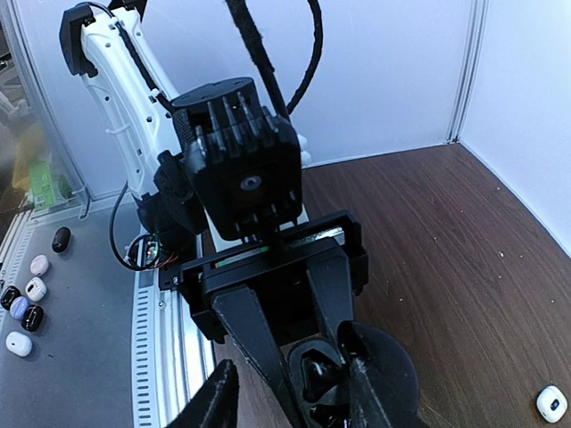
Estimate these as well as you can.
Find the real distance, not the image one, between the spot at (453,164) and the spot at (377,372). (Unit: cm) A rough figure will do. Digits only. 73
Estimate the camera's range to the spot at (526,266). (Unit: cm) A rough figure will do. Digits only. 45
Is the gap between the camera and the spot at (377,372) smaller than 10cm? yes
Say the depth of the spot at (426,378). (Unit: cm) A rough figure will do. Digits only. 34
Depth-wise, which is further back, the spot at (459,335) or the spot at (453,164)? spot at (453,164)
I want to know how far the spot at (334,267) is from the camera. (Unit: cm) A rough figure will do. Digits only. 14
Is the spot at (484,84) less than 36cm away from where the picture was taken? no
